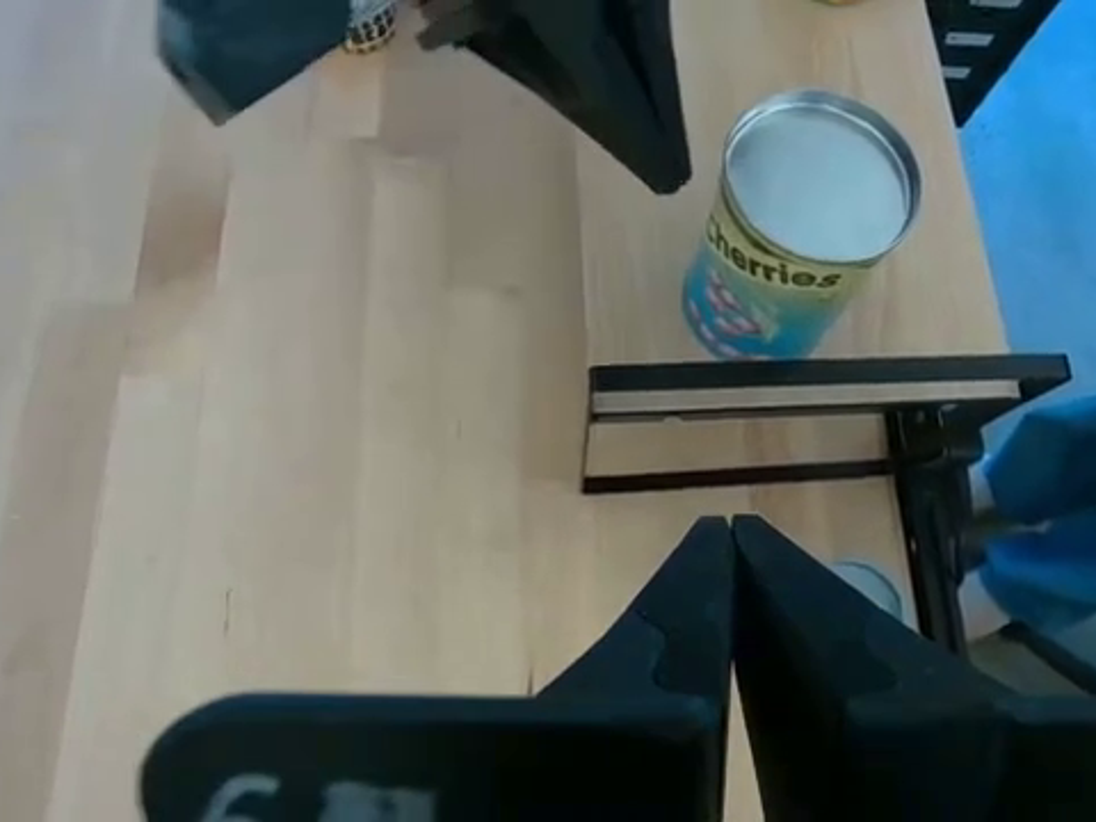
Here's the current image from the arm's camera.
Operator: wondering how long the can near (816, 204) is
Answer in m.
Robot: Roughly 0.098 m.
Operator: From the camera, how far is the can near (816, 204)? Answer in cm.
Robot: I'd estimate 24.4 cm.
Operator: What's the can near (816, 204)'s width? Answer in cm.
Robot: I'd say 5.8 cm.
